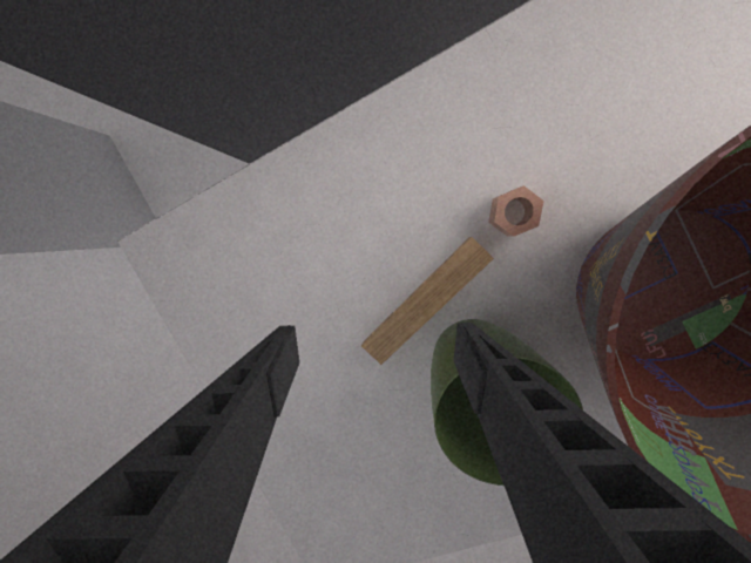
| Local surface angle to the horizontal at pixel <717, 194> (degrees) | 67 |
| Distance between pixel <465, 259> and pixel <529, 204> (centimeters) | 7 |
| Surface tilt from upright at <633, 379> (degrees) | 23 |
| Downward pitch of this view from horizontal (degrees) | 78 |
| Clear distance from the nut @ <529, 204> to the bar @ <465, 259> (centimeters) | 2 |
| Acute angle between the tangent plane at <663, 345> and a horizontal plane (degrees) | 0 |
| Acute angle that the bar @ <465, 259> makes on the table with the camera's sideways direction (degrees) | 47 |
